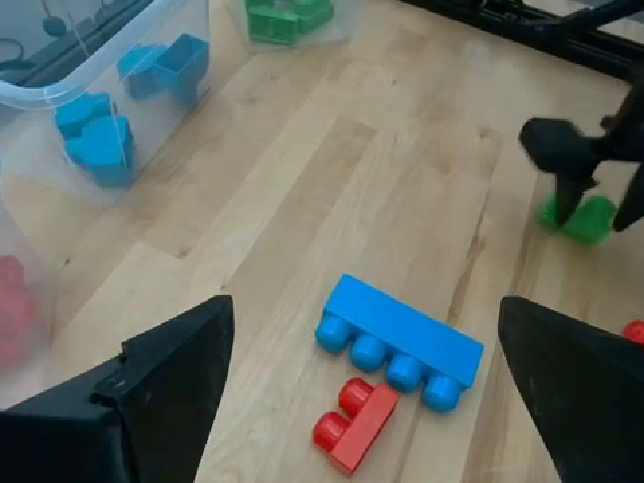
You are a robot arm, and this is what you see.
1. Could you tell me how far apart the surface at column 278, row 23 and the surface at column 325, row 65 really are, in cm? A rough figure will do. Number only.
8
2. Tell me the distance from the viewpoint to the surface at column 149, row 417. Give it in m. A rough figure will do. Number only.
0.07
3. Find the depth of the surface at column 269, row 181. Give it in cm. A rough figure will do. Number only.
46
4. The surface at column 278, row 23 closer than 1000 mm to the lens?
Yes
